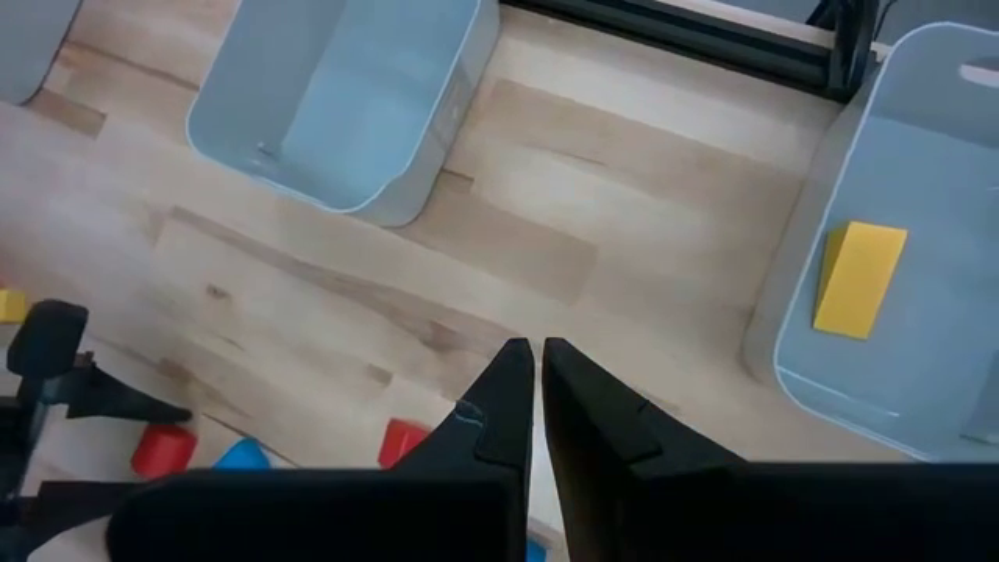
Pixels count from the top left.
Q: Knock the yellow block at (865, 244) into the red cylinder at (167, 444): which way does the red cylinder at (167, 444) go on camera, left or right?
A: Left
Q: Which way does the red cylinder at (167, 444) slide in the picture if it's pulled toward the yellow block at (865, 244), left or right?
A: Right
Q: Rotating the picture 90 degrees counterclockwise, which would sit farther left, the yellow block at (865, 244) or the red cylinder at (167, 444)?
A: The yellow block
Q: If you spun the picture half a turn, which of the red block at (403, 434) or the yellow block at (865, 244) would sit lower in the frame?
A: The yellow block
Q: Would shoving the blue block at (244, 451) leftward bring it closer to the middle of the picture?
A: No
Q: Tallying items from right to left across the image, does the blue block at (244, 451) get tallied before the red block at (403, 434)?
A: No
